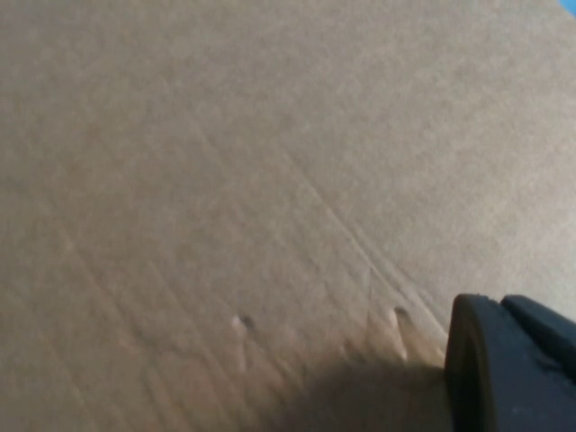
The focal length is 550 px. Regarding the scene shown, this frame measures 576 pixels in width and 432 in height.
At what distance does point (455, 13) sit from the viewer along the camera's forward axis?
0.565 feet

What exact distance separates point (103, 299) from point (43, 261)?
12 millimetres

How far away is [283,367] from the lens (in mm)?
96

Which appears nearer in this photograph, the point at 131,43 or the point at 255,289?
the point at 255,289

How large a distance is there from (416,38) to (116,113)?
0.298ft

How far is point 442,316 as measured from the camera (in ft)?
0.37

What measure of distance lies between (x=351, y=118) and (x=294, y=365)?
0.211 feet

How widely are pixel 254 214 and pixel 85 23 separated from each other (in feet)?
0.19

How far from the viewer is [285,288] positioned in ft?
0.34

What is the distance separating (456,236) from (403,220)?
0.043 feet

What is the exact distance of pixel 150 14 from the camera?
0.13m

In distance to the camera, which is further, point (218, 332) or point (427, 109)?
point (427, 109)

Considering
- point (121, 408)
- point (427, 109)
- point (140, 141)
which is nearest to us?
point (121, 408)

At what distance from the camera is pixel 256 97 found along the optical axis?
0.420 feet

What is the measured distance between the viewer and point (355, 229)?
11.7cm

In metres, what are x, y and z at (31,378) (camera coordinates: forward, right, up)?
(0.084, -0.039, -0.024)

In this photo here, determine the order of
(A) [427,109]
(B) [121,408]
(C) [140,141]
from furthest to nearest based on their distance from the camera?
(A) [427,109], (C) [140,141], (B) [121,408]

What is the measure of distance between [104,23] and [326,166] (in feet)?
0.20

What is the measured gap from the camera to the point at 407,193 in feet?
0.42

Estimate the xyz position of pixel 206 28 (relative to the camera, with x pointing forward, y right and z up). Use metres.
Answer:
(0.135, -0.020, 0.047)

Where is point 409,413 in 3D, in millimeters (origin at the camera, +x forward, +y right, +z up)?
(99, 22, -35)

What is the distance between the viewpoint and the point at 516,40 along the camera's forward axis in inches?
6.87

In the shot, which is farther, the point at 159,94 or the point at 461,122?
the point at 461,122
